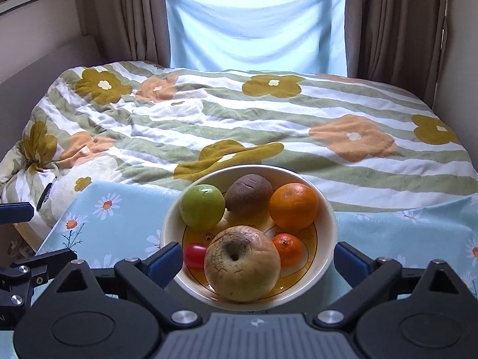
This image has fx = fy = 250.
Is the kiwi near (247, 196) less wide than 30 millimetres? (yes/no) no
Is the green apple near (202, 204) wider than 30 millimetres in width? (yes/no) yes
